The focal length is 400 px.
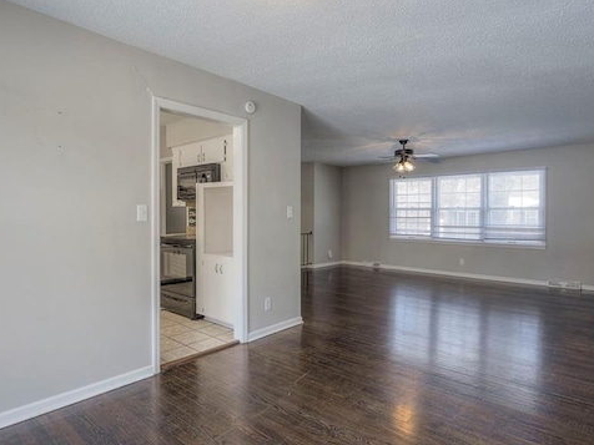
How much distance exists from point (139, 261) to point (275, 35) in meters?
1.91

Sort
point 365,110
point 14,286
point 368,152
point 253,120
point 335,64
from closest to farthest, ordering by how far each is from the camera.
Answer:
1. point 14,286
2. point 335,64
3. point 253,120
4. point 365,110
5. point 368,152

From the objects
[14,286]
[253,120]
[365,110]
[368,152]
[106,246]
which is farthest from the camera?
[368,152]

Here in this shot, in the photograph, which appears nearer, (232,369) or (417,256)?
(232,369)

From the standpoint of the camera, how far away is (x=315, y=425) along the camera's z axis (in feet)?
7.76

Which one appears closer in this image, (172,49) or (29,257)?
(29,257)

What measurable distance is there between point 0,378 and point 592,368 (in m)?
4.33

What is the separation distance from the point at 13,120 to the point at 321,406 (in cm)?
262

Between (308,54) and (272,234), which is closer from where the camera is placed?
(308,54)

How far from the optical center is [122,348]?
288 centimetres

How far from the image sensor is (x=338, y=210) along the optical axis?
997 cm

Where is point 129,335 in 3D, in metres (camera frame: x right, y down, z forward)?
(-1.26, 0.85, 2.91)

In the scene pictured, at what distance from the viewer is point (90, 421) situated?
2.36 metres

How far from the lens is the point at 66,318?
257 centimetres

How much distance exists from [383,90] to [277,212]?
1613 mm

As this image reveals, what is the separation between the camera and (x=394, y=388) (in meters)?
2.88

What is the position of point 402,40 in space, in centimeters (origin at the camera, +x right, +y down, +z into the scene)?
(74, -128, 285)

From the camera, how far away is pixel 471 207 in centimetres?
807

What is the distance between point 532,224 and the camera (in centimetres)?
734

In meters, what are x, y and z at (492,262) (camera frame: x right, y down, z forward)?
(3.76, 0.78, 7.76)

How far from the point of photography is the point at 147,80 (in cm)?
302

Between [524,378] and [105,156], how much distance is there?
3.55 m

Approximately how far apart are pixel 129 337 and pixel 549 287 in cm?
694
